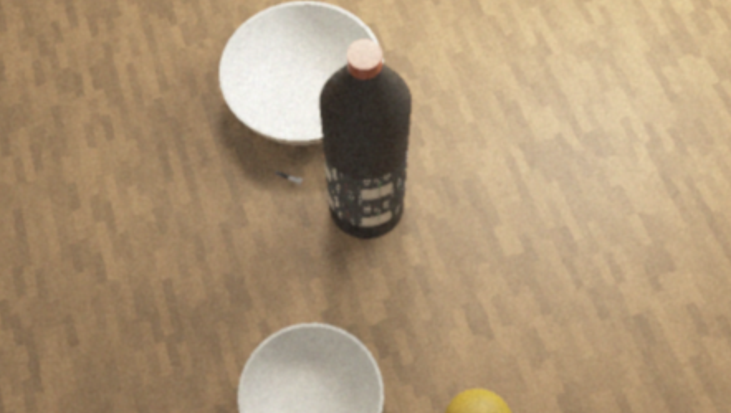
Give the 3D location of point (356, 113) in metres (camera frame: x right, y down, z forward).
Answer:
(-0.008, -0.084, 0.800)

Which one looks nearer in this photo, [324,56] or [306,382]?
[306,382]

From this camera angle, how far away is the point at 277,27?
110.7cm

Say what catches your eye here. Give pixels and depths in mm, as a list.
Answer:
- bottle (366, 142): 819 mm
- bowl (286, 66): 1122 mm

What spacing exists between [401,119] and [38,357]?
1.602 feet

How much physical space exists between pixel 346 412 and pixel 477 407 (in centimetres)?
14.2

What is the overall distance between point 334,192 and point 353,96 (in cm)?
18.0

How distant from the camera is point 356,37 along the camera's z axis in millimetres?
1094

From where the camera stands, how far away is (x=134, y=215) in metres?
1.045

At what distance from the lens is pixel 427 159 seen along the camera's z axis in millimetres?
1073

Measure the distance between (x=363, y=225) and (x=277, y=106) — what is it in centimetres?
20.9

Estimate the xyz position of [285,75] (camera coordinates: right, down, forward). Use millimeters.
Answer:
(-101, -165, 1119)

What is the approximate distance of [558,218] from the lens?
1.040 m

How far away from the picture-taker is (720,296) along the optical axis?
3.282 ft

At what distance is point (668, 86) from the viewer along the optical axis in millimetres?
1112

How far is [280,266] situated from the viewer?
40.05 inches
